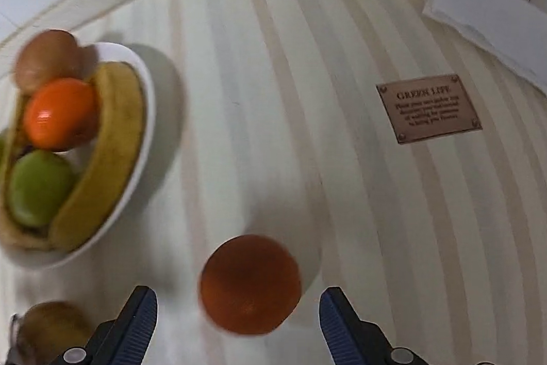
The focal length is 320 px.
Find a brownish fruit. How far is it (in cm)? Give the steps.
Location: (249, 282)
Edge pixels: (213, 321), (285, 249)
Size in the image = sqrt((285 - 213)**2 + (321 - 249)**2) = 102 px
True size ~ 5.1 cm
Distance = focal length * true size / size in the image = 320 * 5.1 / 102 = 16.0 cm
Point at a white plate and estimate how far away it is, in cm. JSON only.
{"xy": [109, 51], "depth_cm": 24.2}
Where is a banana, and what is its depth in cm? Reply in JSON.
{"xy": [97, 191], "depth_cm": 20.1}
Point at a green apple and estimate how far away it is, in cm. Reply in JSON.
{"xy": [43, 179], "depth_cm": 20.0}
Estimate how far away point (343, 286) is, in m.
0.183
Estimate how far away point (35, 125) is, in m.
0.202
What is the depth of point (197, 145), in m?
0.230
